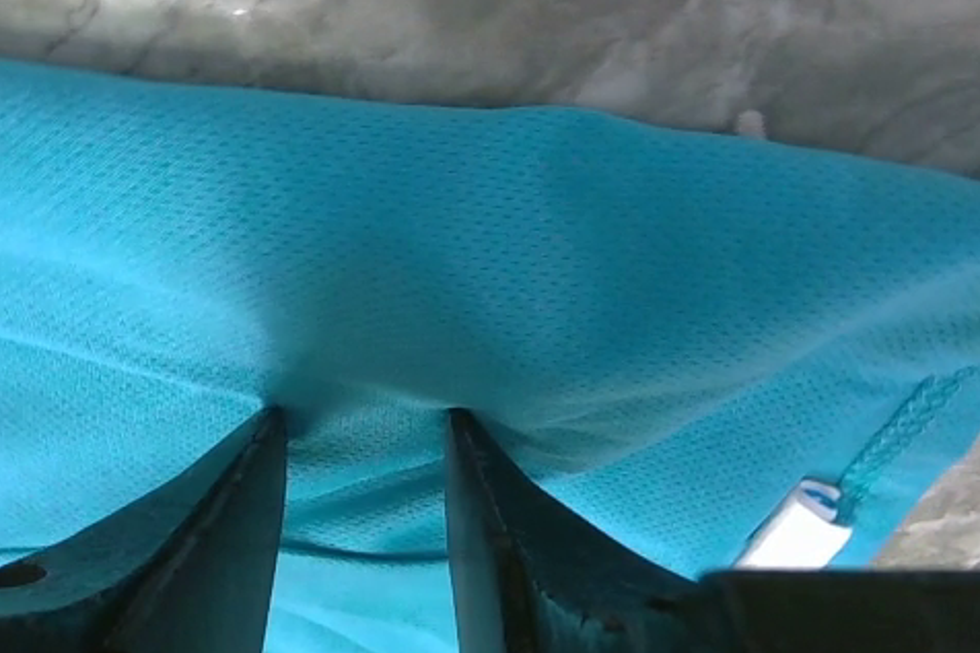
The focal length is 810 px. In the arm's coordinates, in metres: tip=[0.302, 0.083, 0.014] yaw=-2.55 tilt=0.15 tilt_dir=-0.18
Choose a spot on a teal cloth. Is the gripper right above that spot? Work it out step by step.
Teal cloth: at (11, 283)
Where the gripper would land: (362, 429)
Gap right in the picture ≈ -0.053 m
Gap up in the picture ≈ 0.037 m
Picture right, in the arm's axes = (cos(yaw), sin(yaw)) = (cos(-2.55), sin(-2.55)) = (-0.830, -0.558)
Picture up, in the arm's axes = (-sin(yaw), cos(yaw)) = (0.558, -0.830)
Move = gap right × picture right + gap up × picture up = -0.053 × (-0.830, -0.558) + 0.037 × (0.558, -0.830) = (0.065, -0.001) m
Goal = tip + move = (0.302, 0.083) + (0.065, -0.001) = (0.367, 0.082) m
Length of the move = √(0.065² + (-0.001)²) = 0.065 m
Lined up (within 0.02 m)? 0.065 ≥ 0.02, so no
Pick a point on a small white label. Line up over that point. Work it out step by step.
Small white label: at (797, 538)
Where the gripper would land: (362, 429)
Gap right in the picture ≈ 0.084 m
Gap up in the picture ≈ -0.019 m
Picture right, in the arm's axes = (cos(yaw), sin(yaw)) = (cos(-2.55), sin(-2.55)) = (-0.830, -0.558)
Picture up, in the arm's axes = (-sin(yaw), cos(yaw)) = (0.558, -0.830)
Move = gap right × picture right + gap up × picture up = 0.084 × (-0.830, -0.558) + (-0.019) × (0.558, -0.830) = (-0.080, -0.031) m
Goal = tip + move = (0.302, 0.083) + (-0.080, -0.031) = (0.222, 0.052) m
Length of the move = √((-0.080)² + (-0.031)²) = 0.086 m
Lined up already (within 0.02 m)? 0.086 ≥ 0.02, so no
